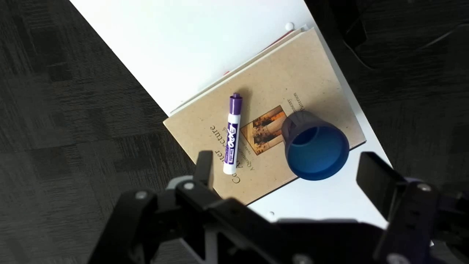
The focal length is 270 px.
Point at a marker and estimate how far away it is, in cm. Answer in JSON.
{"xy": [233, 134], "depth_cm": 37.8}
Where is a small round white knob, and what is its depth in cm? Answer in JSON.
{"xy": [289, 26], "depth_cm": 43.6}
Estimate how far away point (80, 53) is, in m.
1.025
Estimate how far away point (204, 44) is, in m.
0.442
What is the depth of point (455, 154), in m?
1.245
